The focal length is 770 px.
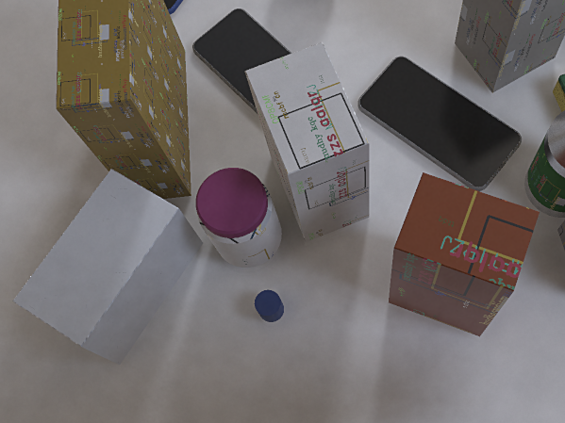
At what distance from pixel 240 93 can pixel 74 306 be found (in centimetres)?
27.6

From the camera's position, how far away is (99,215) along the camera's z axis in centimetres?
64.8

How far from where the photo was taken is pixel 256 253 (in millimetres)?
684

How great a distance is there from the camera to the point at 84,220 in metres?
0.648

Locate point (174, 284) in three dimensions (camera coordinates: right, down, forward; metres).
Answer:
(-0.100, 0.069, 0.725)

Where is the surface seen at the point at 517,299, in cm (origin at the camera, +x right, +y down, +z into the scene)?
(21.3, 7.9, 68.5)

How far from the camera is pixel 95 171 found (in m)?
0.773

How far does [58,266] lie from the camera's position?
0.637 meters

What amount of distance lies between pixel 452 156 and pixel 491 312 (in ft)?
0.635

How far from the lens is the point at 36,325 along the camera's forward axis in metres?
0.726

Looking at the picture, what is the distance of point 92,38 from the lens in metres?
0.587

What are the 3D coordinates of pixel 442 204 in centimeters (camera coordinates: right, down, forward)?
(11.4, -0.5, 54.0)

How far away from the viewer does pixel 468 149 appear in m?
0.730

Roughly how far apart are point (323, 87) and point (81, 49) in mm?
183

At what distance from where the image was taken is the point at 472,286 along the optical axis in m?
0.545
